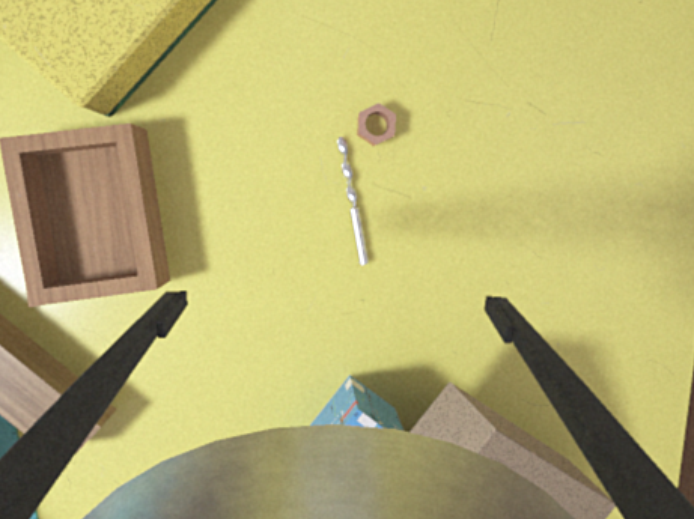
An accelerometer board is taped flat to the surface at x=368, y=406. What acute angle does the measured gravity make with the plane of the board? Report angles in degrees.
1 degree

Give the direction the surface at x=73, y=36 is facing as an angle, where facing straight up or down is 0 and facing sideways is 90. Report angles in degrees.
0 degrees

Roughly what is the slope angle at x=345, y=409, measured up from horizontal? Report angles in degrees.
89 degrees

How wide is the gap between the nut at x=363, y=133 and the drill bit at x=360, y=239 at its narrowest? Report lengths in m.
0.007 m

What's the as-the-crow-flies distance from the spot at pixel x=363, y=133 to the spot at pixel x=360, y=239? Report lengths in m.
0.057 m

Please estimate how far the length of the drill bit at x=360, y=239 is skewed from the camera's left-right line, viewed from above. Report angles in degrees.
79 degrees

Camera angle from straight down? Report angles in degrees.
9 degrees

